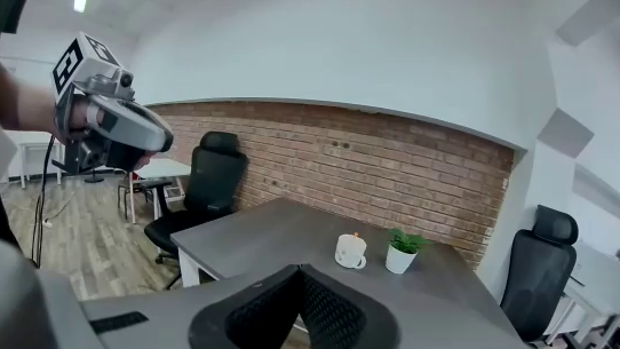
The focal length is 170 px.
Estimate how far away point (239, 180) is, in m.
1.31
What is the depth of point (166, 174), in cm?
120.0
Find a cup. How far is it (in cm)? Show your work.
Pixel: (351, 247)
Edges: (335, 250), (364, 252)
Span in the image = sqrt((364 - 335)^2 + (252 - 250)^2) = 29 px
Real span ≈ 9.8 cm
Distance from the camera = focal length * real span / span in the image = 170 * 9.8 / 29 = 57.4 cm
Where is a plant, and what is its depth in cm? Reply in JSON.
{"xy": [407, 244], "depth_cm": 54.4}
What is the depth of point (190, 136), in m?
1.65
